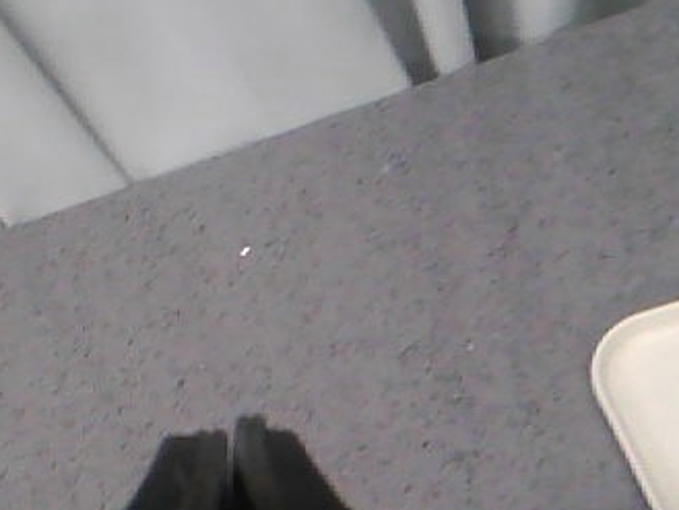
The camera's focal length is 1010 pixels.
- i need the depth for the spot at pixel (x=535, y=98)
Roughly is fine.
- The depth is 61 cm.
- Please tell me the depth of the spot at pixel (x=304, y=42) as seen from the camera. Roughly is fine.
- I'd estimate 60 cm.
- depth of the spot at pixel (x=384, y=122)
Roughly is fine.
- Its depth is about 63 cm.
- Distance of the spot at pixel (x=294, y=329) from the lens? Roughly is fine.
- Its depth is about 56 cm.
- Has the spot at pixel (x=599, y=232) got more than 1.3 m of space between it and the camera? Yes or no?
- No
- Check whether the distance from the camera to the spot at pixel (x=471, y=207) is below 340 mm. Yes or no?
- No
